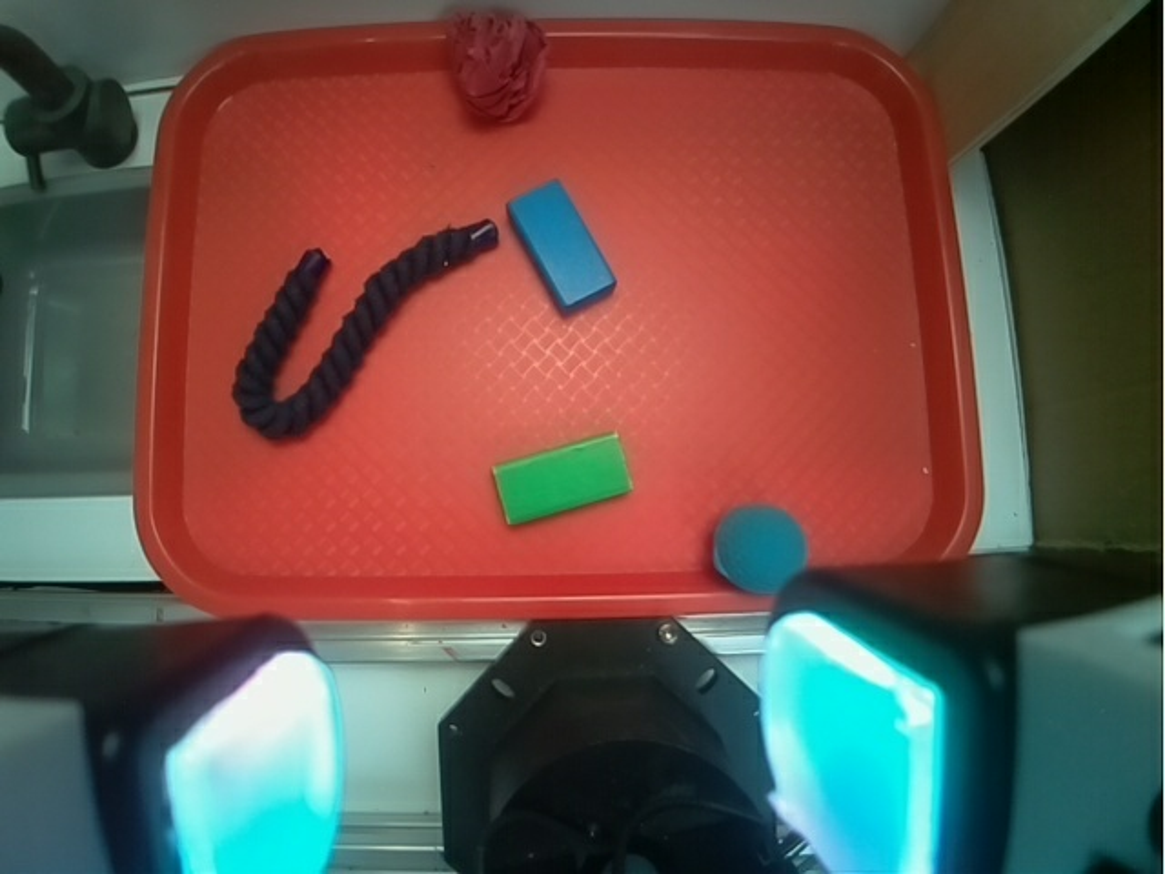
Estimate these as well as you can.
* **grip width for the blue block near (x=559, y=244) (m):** 0.033
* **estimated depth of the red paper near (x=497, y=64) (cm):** 30.2
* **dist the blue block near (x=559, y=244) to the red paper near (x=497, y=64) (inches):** 3.9
